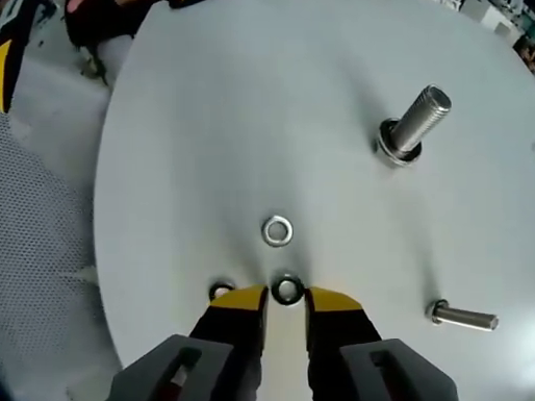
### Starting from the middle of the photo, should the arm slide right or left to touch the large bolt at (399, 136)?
right

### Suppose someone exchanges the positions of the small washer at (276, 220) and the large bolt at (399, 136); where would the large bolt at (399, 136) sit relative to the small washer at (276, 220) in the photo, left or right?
left

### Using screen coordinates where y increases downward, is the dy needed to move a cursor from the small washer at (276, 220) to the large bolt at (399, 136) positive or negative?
negative

